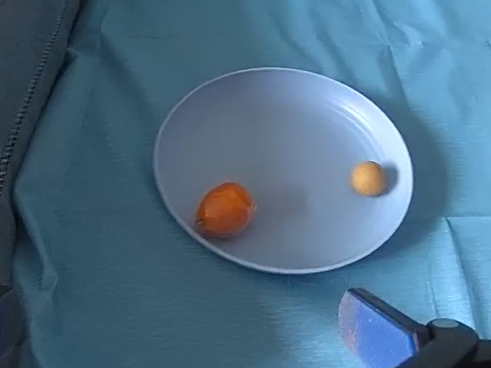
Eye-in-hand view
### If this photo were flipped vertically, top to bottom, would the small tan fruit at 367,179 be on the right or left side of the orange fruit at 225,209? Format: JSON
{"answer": "right"}

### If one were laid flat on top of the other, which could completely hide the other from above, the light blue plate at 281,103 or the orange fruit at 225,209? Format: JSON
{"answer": "the light blue plate"}

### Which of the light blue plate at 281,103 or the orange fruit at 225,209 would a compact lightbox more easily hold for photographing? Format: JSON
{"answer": "the orange fruit"}

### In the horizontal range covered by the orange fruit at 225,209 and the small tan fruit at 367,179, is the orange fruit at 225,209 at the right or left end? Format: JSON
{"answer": "left"}

